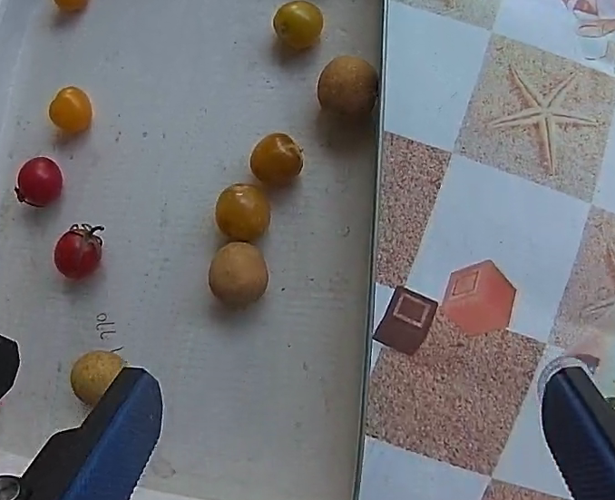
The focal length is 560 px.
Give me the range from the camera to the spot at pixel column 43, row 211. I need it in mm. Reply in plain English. Its depth is about 260mm.
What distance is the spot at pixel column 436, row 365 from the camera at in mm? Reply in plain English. Approximately 229mm.
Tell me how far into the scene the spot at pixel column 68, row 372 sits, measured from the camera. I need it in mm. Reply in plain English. It's about 250mm away.
